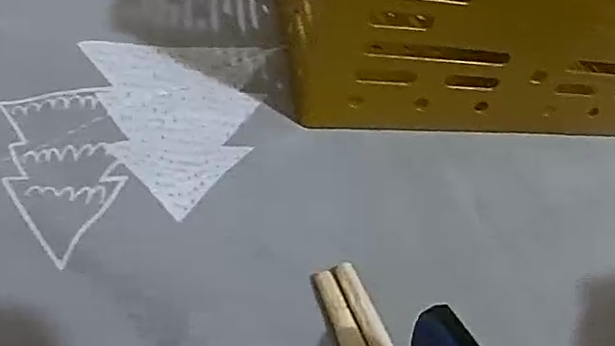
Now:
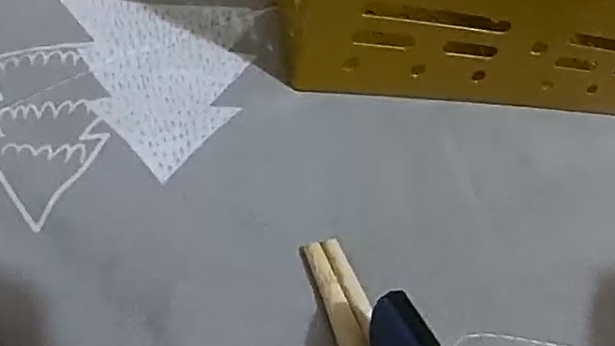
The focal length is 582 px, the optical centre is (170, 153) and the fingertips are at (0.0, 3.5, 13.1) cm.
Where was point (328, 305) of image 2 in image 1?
[337, 330]
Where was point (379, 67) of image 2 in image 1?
[383, 102]
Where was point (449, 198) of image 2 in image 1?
[454, 225]
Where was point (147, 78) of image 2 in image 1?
[162, 120]
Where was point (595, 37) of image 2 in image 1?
[595, 62]
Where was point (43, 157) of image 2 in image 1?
[66, 199]
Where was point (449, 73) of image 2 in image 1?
[452, 105]
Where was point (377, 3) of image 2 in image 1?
[379, 42]
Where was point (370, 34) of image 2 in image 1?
[374, 71]
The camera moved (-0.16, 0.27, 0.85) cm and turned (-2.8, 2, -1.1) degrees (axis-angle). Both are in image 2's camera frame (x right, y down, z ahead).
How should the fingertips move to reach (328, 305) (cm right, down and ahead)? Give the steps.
Same point in image 1: (337, 330)
Lens distortion: too large to triangulate
Estimated depth ≈ 12.5 cm
Right of the camera ≈ 3.6 cm
Down from the camera ≈ 3.5 cm
Offset = (right, down, depth) - fingertips = (3.6, 3.5, 12.5) - (0.0, 3.5, 13.1) = (3.6, 0.0, -0.6) cm
Is that point where the fingertips would close? maybe
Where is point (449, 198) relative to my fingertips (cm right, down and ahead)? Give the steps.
Same point in image 1: (454, 225)
Lens distortion: too large to triangulate
Estimated depth ≈ 14.8 cm
Right of the camera ≈ 7.7 cm
Down from the camera ≈ 1.3 cm
Offset = (right, down, depth) - fingertips = (7.7, 1.3, 14.8) - (0.0, 3.5, 13.1) = (7.7, -2.2, 1.7) cm
Is that point where the fingertips would close? no
